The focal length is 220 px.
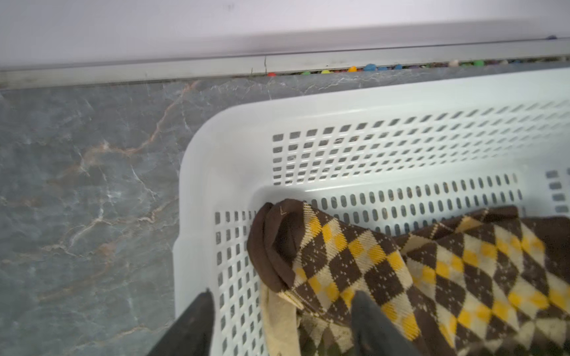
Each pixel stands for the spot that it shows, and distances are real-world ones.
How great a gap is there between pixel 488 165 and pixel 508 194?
36mm

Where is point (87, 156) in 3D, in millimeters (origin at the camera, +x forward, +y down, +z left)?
(212, -20, 194)

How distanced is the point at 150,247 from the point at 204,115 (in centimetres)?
13.1

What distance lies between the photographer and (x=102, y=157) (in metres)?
0.213

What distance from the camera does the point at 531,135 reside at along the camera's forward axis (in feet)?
0.631

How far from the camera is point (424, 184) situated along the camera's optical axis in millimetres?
229

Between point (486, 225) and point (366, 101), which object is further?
point (486, 225)

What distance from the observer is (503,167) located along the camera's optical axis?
23.6 centimetres

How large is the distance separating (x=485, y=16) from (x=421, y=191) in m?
0.185

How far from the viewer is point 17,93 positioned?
0.216 m

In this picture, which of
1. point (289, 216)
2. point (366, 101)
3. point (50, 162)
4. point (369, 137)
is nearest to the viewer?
point (366, 101)

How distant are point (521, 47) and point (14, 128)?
552mm

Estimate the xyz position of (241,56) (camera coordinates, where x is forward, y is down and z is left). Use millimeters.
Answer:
(242, -124, 47)

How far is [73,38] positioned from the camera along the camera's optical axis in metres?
0.203

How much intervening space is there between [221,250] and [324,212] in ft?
0.345

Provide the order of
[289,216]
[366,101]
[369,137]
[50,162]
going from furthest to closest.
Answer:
[50,162], [289,216], [369,137], [366,101]

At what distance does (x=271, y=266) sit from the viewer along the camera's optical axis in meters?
0.156

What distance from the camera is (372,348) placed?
0.252 feet

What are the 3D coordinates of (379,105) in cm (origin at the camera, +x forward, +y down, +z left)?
(12.7, -3.8, -5.3)

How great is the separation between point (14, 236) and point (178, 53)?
22.3cm

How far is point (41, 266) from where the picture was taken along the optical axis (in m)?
0.194

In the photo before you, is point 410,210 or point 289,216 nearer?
point 289,216
